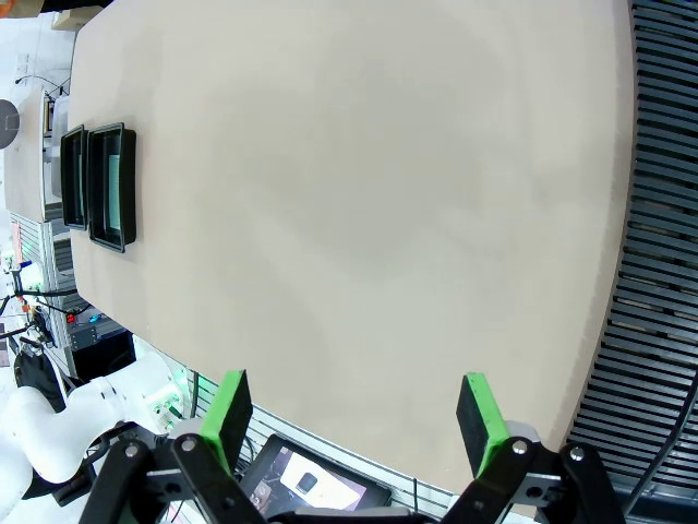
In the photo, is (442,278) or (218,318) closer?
(442,278)

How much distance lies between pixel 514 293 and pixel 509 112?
12.7cm

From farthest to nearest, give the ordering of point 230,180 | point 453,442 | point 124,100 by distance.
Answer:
point 124,100
point 230,180
point 453,442

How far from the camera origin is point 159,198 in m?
0.470

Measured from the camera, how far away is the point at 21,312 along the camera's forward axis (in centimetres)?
163.4

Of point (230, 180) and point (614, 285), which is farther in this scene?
point (230, 180)

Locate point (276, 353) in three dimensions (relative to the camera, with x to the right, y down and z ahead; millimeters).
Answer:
(-77, 85, 404)

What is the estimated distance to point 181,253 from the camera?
18.27 inches

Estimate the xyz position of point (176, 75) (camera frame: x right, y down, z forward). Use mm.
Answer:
(-215, -245, 410)

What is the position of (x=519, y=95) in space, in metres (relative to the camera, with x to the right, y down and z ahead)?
(0.116, -0.121, 0.229)

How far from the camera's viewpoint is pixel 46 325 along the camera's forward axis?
1.486 metres

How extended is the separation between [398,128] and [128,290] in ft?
1.703

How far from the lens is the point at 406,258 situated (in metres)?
0.303

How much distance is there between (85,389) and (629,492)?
91.3 centimetres

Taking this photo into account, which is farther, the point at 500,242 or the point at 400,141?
the point at 400,141

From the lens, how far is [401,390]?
1.080ft

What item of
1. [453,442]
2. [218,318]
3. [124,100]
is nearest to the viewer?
[453,442]

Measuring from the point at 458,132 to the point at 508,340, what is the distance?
0.155 metres

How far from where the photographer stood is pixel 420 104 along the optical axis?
0.882ft

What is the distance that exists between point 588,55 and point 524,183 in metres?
0.105

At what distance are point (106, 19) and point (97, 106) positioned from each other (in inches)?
6.80

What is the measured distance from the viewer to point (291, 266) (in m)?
0.367

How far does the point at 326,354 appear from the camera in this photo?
0.367 meters
